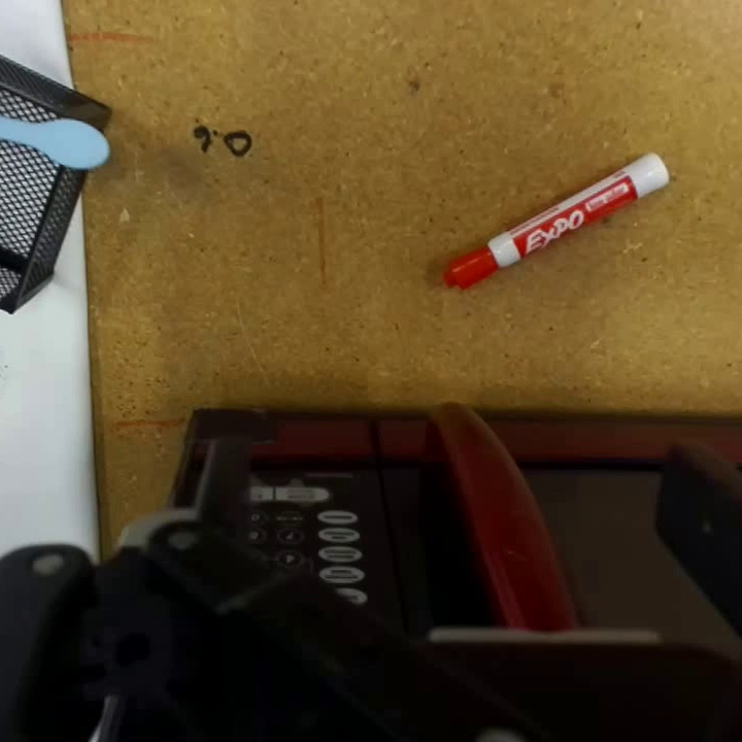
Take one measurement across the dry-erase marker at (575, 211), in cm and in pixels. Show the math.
True size ≈ 12.2 cm
Edges: (444, 279), (665, 165)
Size in the image = √((665 − 444)² + (279 − 165)²) = 249 px
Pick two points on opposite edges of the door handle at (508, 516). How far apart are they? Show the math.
True size ≈ 2.7 cm
Edges: (468, 531), (538, 506)
Size in the image = √((538 − 468)² + (531 − 506)²) = 74 px
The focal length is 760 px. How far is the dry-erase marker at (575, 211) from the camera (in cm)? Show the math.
Distance = focal length × true size / size in the image = 760 × 12.2 / 249 = 37.2 cm
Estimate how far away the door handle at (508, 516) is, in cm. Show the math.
Distance = focal length × true size / size in the image = 760 × 2.7 / 74 = 27.7 cm
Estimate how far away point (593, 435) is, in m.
0.406
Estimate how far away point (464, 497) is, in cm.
28.4
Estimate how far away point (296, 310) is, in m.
0.425
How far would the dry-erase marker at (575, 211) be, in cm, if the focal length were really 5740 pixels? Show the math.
Distance = focal length × true size / size in the image = 5740 × 12.2 / 249 = 281.2 cm
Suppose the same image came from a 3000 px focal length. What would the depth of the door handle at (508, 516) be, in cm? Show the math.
Distance = focal length × true size / size in the image = 3000 × 2.7 / 74 = 109.5 cm
